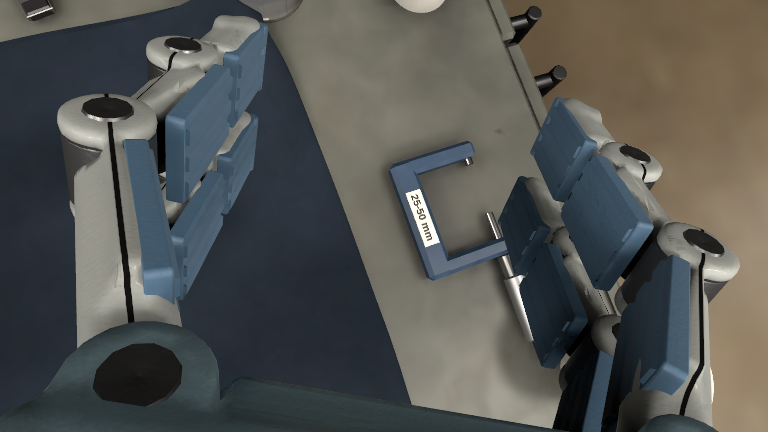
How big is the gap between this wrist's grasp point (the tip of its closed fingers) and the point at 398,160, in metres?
0.232

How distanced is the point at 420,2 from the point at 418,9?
12mm

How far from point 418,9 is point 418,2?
0.44 inches

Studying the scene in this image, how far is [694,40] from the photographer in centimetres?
167.8

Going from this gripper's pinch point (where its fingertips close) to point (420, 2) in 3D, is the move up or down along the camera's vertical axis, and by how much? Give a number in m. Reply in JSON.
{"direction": "up", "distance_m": 0.143}

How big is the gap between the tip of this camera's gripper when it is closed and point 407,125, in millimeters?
243

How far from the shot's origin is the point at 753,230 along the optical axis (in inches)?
62.49

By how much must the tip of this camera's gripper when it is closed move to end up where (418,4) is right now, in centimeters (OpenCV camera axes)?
(2.3, -14.3, 24.2)

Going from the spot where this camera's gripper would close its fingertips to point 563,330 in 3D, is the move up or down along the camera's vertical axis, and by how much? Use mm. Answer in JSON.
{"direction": "down", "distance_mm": 44}

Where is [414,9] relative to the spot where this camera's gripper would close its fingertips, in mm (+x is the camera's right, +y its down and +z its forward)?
(20, -143, 251)

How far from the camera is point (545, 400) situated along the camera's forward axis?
14.37 inches

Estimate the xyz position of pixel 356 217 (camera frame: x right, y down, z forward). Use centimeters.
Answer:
(-2.0, 0.1, 36.6)

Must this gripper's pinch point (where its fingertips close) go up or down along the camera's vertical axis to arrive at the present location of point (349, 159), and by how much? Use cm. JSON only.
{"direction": "up", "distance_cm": 2.4}

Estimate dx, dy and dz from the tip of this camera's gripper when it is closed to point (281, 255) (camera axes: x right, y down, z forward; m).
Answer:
(-0.073, 0.044, 0.202)

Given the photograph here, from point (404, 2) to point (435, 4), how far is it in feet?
0.078

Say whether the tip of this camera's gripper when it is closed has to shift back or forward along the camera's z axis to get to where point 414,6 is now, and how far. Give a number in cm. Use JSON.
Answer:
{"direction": "forward", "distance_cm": 24.6}

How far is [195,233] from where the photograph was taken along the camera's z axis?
0.113m

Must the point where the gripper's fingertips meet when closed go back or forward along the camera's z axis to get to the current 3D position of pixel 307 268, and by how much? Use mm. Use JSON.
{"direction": "forward", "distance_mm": 203}

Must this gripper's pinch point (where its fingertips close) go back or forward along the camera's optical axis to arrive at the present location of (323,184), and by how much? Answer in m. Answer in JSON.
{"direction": "forward", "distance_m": 0.216}

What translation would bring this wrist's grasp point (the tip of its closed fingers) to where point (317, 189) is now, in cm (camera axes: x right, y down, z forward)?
(-5.0, -0.2, 21.5)
